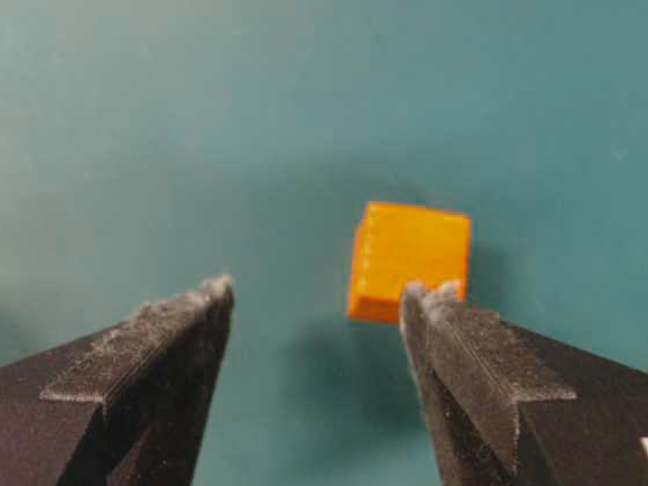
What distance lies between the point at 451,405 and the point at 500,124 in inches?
4.90

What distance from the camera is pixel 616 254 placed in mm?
222

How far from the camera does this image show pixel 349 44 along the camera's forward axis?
0.762 feet

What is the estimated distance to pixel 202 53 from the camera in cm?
22.5

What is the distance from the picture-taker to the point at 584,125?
0.234m

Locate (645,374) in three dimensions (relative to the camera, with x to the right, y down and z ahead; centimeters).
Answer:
(4.2, 1.7, 9.8)

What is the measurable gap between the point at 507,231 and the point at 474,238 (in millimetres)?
11

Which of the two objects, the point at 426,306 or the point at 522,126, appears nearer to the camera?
the point at 426,306

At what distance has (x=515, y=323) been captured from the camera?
0.213 metres

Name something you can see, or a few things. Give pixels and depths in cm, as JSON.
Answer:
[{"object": "block", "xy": [411, 262], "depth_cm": 18.5}]

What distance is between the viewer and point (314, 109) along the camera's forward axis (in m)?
0.225

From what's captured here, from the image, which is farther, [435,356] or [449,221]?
[449,221]

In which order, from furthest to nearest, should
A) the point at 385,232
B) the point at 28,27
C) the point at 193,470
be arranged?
the point at 28,27
the point at 385,232
the point at 193,470

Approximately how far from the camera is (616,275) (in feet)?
0.723

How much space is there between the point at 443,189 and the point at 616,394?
5.35 inches

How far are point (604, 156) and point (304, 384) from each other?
11.6 centimetres

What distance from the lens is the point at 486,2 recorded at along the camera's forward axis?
0.242 metres

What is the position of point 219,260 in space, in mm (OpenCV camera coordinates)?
(-29, 5, 208)
